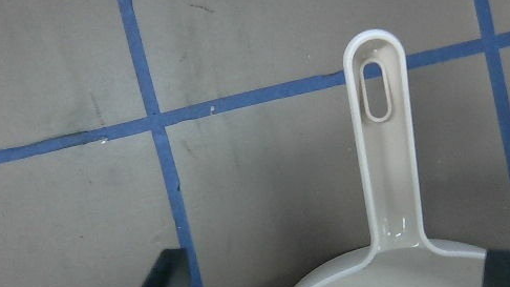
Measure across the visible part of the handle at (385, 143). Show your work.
Real span ≈ 15.0 cm
Opposite edges: (370, 31), (399, 248)
Span in the image = √((399 - 370)² + (248 - 31)²) = 219 px
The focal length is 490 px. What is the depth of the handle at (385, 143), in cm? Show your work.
Distance from the camera = focal length · real span / span in the image = 490 · 15.0 / 219 = 33.6 cm
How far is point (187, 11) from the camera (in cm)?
33.6
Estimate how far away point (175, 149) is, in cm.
34.0
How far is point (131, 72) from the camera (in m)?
0.339
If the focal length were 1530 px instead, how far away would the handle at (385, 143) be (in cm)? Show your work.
Distance from the camera = focal length · real span / span in the image = 1530 · 15.0 / 219 = 104.8 cm
